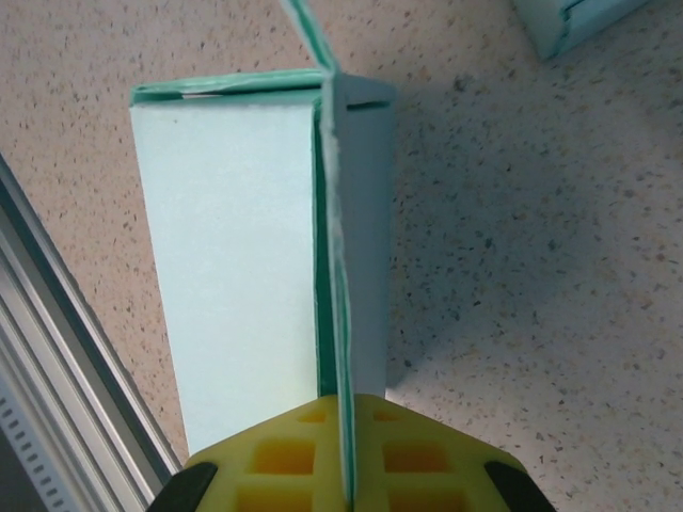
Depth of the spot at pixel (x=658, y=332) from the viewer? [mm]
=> 174 mm
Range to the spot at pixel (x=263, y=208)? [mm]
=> 84 mm
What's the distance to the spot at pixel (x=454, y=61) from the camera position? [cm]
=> 18.3 cm
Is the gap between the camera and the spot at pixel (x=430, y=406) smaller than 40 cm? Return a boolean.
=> True
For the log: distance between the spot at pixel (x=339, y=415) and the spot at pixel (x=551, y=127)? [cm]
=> 15.7 cm
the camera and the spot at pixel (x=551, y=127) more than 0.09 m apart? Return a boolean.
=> True
